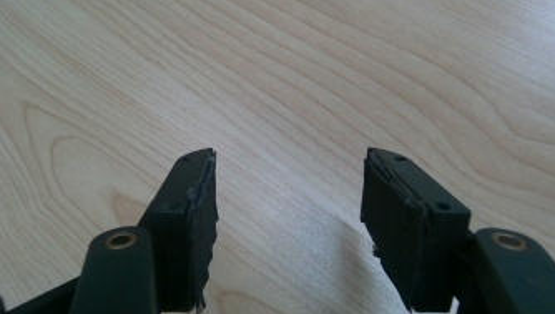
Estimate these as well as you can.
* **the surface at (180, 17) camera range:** 18.6cm
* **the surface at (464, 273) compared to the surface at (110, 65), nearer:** The surface at (464, 273)
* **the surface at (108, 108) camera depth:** 15.8cm
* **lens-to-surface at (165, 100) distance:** 15.9cm
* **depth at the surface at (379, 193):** 9.3cm
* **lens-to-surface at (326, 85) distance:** 16.0cm
